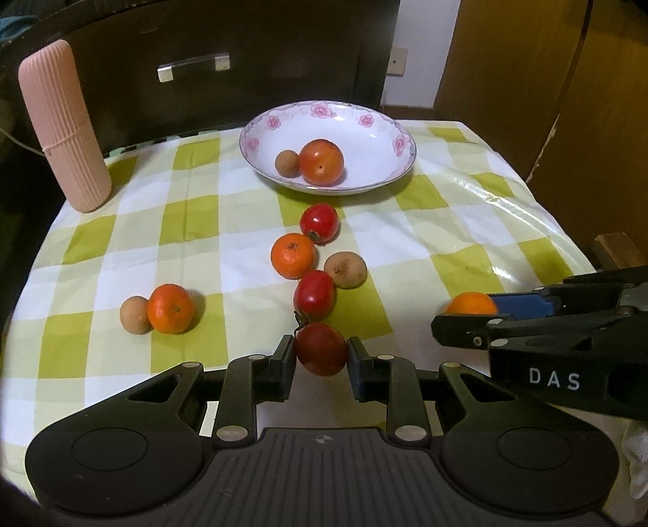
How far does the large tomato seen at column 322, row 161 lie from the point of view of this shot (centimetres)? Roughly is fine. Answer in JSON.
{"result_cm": 26}

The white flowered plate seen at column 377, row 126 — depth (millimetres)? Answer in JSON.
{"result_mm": 335}

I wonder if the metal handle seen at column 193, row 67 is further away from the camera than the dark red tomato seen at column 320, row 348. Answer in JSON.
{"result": true}

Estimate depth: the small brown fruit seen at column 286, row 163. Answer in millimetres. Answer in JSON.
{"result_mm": 272}

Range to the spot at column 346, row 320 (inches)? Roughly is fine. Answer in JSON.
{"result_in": 8}

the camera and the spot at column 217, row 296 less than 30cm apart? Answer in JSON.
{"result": true}

